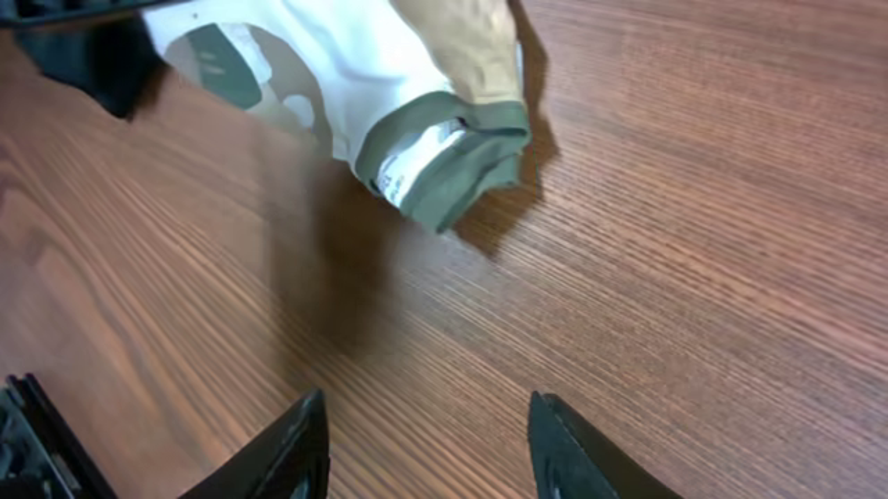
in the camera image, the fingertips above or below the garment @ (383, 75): below
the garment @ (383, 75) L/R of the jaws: left
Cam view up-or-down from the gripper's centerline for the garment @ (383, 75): up
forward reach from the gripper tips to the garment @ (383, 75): 14 cm
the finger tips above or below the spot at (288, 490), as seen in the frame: above
